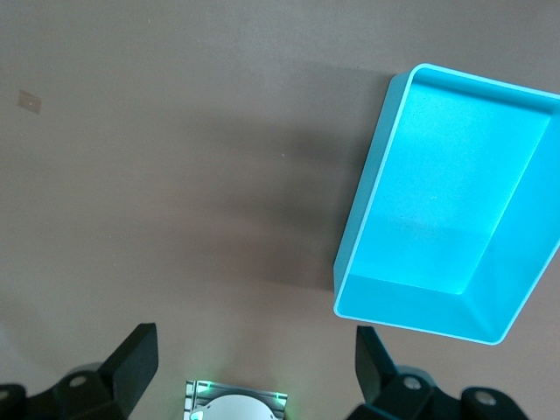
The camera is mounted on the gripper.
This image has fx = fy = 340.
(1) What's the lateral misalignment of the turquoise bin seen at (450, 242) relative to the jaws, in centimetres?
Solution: Close to 27.2 centimetres to the right.
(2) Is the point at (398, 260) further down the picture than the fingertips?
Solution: No.
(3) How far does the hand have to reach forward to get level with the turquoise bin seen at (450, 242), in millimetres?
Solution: 349 millimetres along the approach axis.
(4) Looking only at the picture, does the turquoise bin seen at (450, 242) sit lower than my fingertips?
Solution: No.
